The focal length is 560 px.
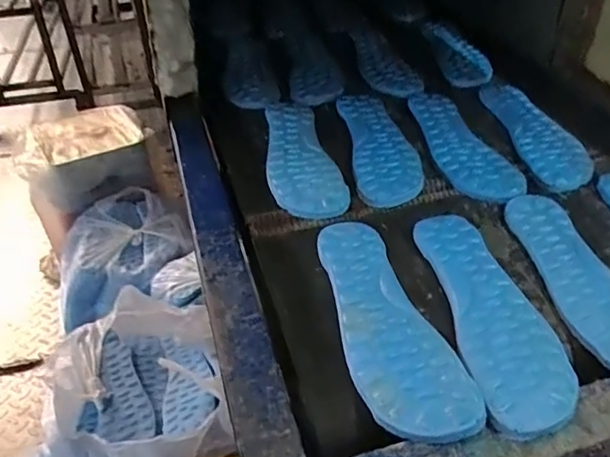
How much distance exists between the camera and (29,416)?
1211 millimetres

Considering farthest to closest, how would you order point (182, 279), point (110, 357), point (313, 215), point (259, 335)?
point (182, 279) → point (110, 357) → point (313, 215) → point (259, 335)

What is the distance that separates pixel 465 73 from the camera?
2.801 feet

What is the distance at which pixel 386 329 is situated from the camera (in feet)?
1.501

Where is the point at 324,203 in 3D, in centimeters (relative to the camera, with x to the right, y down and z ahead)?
(2.1, -2.6, 57.9)

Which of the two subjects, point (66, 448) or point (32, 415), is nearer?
point (66, 448)

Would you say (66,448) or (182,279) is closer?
(66,448)

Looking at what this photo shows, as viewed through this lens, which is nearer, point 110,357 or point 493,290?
point 493,290

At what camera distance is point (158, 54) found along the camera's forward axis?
663mm

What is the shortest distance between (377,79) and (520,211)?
1.193 feet

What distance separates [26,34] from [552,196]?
7.263 feet

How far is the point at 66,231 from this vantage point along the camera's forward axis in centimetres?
141.5

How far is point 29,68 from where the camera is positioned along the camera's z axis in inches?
93.03

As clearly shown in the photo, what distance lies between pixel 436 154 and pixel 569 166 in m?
0.152

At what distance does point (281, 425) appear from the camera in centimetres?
39.7

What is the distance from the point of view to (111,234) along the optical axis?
52.03 inches

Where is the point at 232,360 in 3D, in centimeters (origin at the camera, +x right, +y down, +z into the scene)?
(-5.6, 10.2, 43.8)

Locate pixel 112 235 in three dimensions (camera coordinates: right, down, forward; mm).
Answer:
(-443, 16, 1321)

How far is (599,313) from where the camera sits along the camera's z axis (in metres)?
0.466

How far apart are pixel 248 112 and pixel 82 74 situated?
1.398 meters

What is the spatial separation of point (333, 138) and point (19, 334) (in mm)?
1036

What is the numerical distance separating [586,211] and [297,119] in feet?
1.193

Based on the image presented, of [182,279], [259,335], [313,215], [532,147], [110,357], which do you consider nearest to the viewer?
[259,335]
